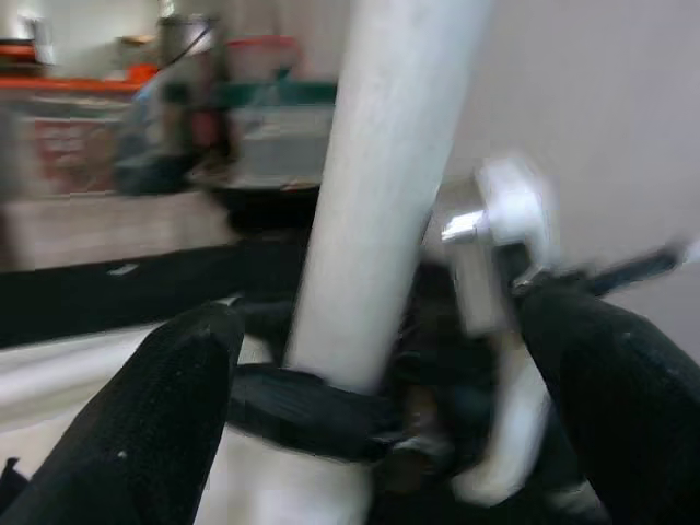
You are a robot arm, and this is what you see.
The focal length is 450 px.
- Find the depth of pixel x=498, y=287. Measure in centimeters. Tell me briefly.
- Seen from the camera, pixel x=498, y=287 lies at a depth of 13.1 centimeters.
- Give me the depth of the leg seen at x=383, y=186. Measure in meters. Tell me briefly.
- The leg seen at x=383, y=186 sits 0.139 meters from the camera.
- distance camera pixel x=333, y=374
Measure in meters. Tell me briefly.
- Measured from the camera, pixel x=333, y=374 is 0.155 meters away.
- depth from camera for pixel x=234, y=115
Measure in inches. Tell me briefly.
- The distance from the camera to pixel x=234, y=115 is 34.2 inches.
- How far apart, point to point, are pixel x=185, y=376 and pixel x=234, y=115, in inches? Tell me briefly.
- distance from pixel x=185, y=376 to pixel x=234, y=115 is roughly 34.6 inches
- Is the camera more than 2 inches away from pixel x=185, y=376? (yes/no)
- Yes
